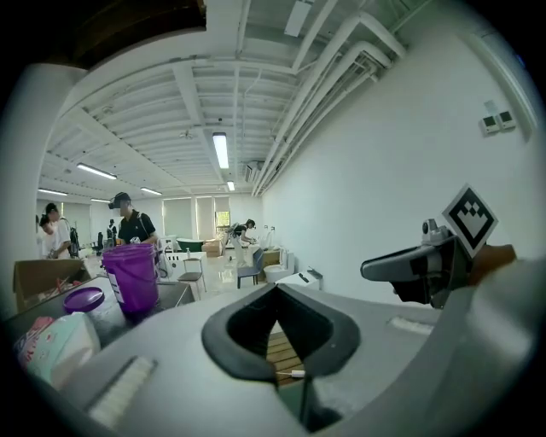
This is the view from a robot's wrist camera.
From the camera, how far is the spot at [287, 300], in feet?

Roughly 0.3 feet.

From the camera, how far is the spot at [205, 211], in feet?

Roughly 13.6 feet.

From the camera, how far is the spot at [280, 125], in feet?

Roughly 5.5 feet.

From the camera, how far is the spot at [345, 125], in feet?

Roughly 3.5 feet.

From the camera, how far is the spot at [387, 274], in feet?

Roughly 0.3 feet.

From the camera, how far is the spot at [293, 241], in feet?

Roughly 8.4 feet.

How long would a straight line from the spot at [345, 125] to the spot at [287, 300] be, in feet?

approx 5.3 feet

